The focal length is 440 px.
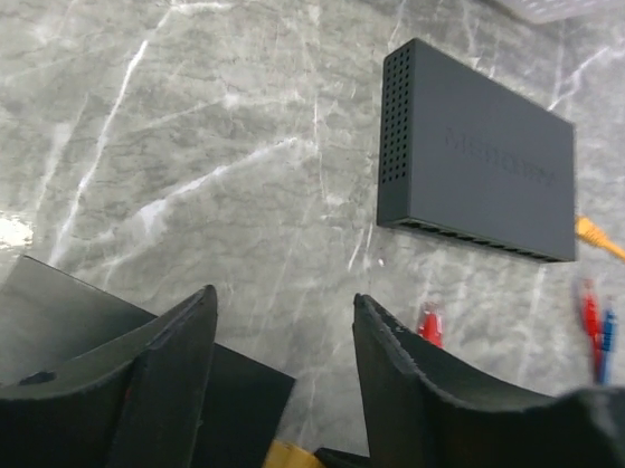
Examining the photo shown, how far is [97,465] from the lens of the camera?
6.5 cm

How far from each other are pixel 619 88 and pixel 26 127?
49.5 centimetres

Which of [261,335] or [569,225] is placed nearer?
[261,335]

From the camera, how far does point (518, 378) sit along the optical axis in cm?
28.8

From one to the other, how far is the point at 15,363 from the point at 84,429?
0.292ft

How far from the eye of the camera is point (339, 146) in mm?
230

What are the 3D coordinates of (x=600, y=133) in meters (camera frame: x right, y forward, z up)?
(0.257, 0.396, 0.089)

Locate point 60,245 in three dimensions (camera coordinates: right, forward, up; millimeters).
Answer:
(-91, 154, -4)

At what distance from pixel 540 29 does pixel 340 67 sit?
0.222 m

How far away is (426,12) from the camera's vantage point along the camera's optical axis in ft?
0.932

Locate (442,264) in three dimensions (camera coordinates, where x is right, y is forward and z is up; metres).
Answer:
(0.077, 0.261, -0.018)

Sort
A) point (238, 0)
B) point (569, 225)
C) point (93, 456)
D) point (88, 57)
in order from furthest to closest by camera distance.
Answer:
1. point (569, 225)
2. point (238, 0)
3. point (88, 57)
4. point (93, 456)

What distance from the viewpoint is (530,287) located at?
308 mm

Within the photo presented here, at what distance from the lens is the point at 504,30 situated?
1.087 feet

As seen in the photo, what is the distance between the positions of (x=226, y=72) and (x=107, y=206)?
0.269 ft

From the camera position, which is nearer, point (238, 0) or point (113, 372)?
point (113, 372)

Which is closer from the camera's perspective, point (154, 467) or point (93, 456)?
point (93, 456)

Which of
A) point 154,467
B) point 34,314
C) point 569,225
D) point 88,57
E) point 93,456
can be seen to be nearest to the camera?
point 93,456

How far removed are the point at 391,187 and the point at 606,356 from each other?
0.839ft

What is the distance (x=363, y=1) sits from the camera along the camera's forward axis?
25.4 cm

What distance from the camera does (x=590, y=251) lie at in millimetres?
361

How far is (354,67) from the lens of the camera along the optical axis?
244mm

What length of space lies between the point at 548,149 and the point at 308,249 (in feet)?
0.617
